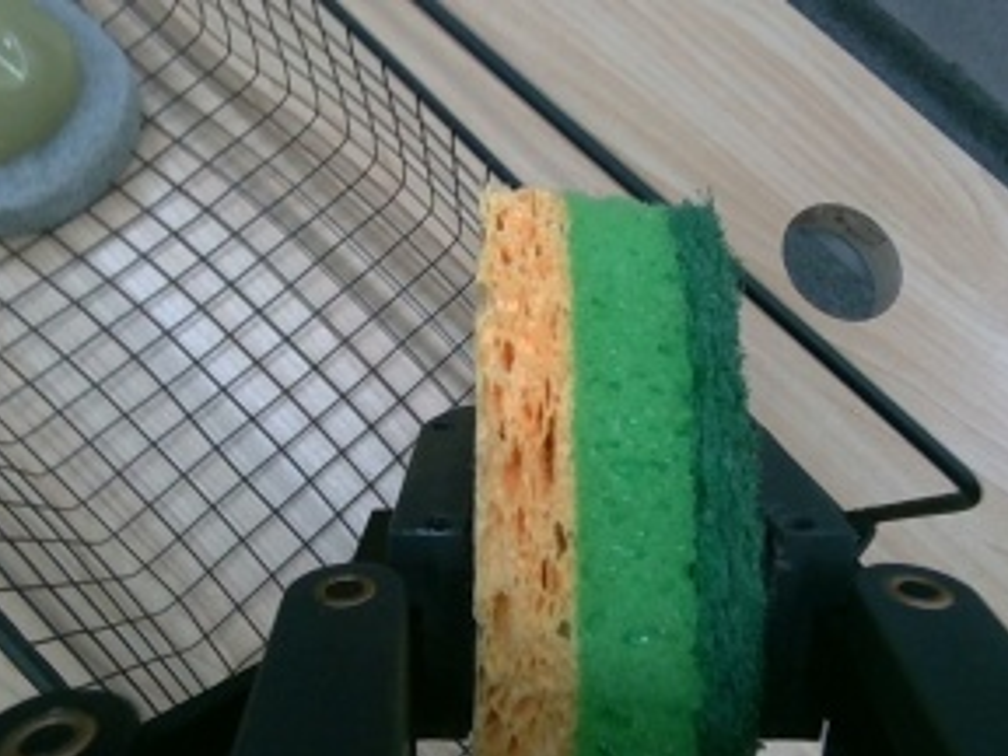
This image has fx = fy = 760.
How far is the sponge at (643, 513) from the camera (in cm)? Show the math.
Real size ~ 2.5 cm
Opposite edges: (476, 512), (752, 514)
Size in the image = sqrt((752 - 476)**2 + (514 - 512)**2) = 276 px
Depth = focal length * real size / size in the image = 760 * 2.5 / 276 = 6.9 cm
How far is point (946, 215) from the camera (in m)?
0.30
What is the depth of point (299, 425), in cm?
24.1
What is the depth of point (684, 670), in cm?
6.6
